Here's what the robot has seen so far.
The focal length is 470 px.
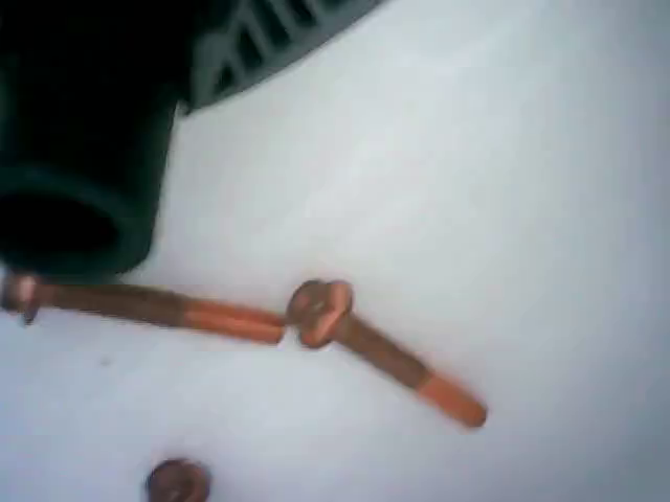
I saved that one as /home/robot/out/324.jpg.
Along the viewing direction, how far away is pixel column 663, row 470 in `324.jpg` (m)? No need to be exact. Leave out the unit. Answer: 0.21
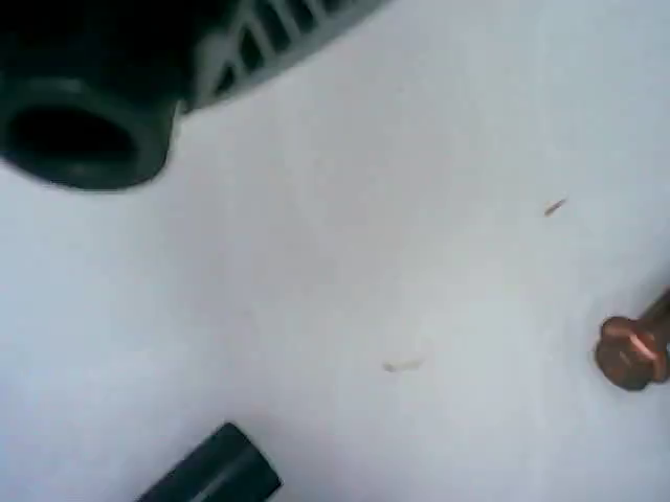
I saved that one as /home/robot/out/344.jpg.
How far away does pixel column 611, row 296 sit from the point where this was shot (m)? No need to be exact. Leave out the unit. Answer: 0.21
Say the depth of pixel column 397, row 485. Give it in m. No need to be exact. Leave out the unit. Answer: 0.22
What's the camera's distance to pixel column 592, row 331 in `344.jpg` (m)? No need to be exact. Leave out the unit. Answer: 0.21
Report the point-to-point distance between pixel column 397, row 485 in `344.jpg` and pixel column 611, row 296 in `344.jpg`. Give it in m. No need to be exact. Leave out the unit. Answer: 0.13
